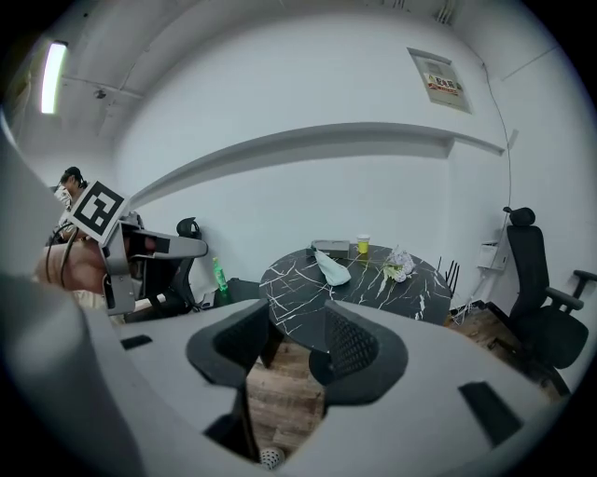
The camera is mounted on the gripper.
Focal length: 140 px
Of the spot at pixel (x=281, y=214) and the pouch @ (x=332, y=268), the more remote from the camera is the spot at pixel (x=281, y=214).
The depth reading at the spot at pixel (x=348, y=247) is 77 centimetres.
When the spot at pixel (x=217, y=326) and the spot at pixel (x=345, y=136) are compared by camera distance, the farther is the spot at pixel (x=345, y=136).
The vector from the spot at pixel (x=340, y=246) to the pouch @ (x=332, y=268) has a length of 30 centimetres.
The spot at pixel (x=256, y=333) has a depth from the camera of 9 centimetres.
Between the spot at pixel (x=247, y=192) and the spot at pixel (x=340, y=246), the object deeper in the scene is the spot at pixel (x=247, y=192).
